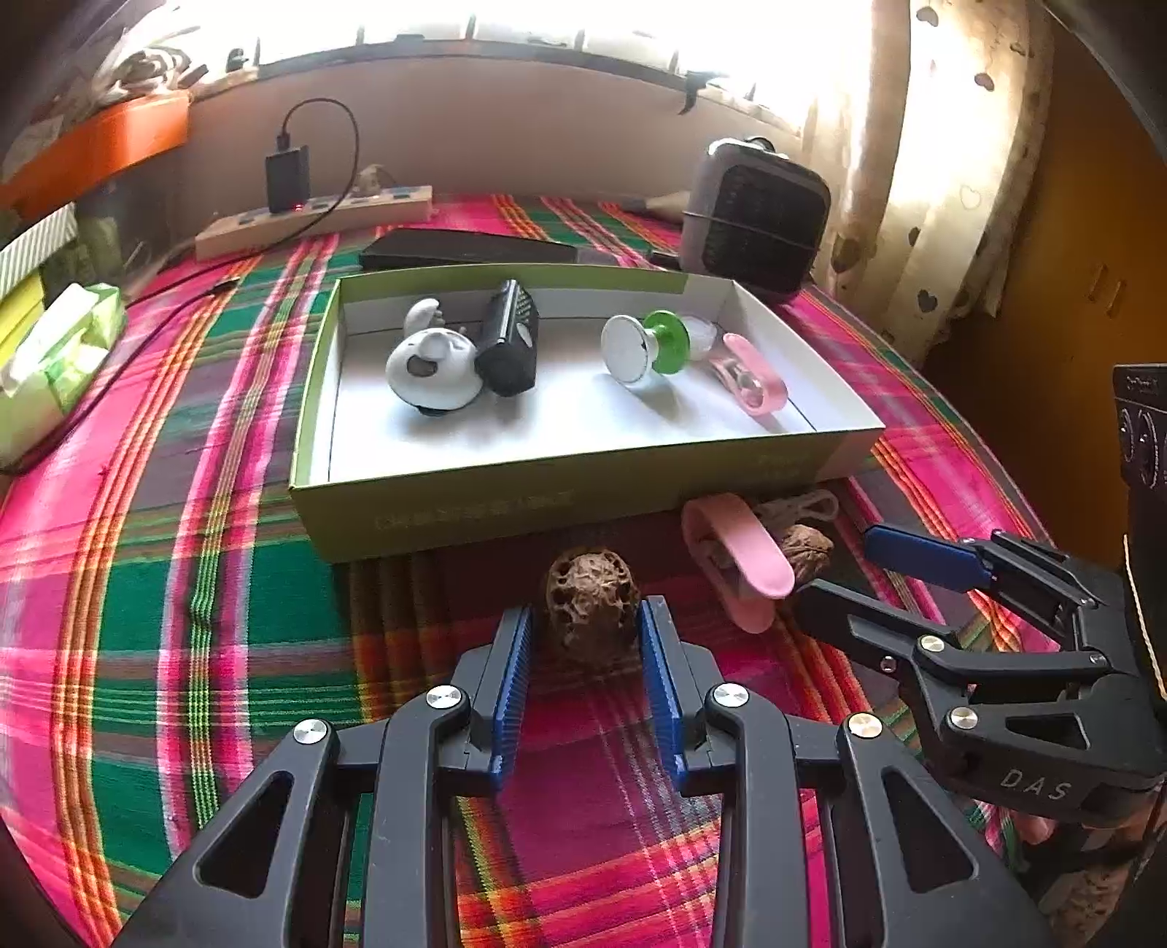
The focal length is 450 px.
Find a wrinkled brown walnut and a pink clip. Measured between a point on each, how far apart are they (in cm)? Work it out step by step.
Wrinkled brown walnut: at (593, 597), depth ≈ 11.0 cm
Pink clip: at (723, 518), depth ≈ 14.2 cm
Difference across the image ≈ 4.7 cm
Depth difference = 14.2 - 11.0 = 3.2 cm
Straight-line distance = √(difference across the image² + depth difference²) = √(4.7² + 3.2²) = 5.7 cm
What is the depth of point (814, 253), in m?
0.30
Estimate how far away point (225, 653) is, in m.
0.10
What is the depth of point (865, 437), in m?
0.18
